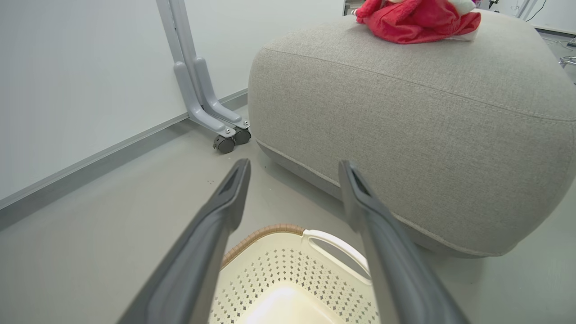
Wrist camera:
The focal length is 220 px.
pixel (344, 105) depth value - 34.6 cm
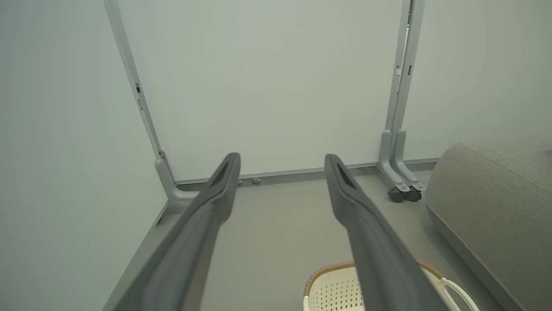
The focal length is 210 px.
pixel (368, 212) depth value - 7.6 cm
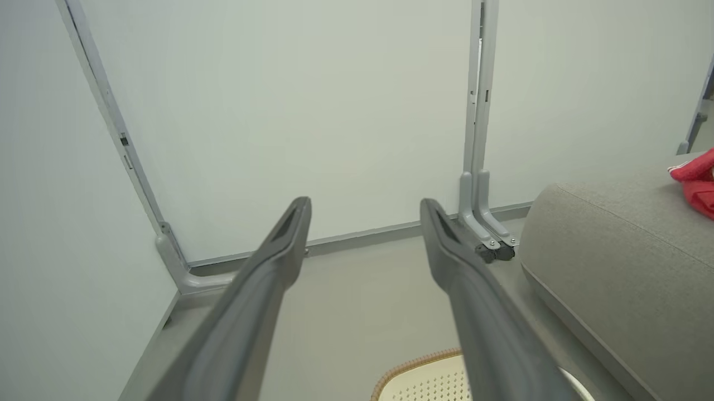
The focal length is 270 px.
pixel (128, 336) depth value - 53.3 cm
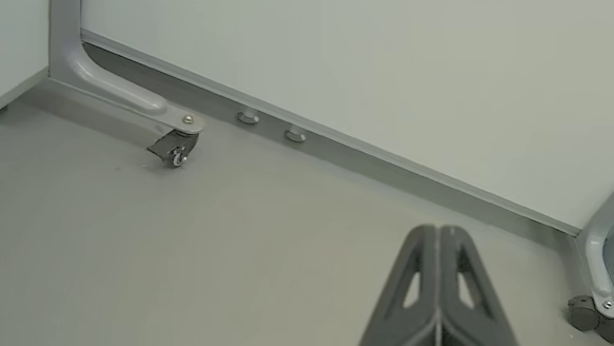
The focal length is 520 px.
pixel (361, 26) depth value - 80.4 cm
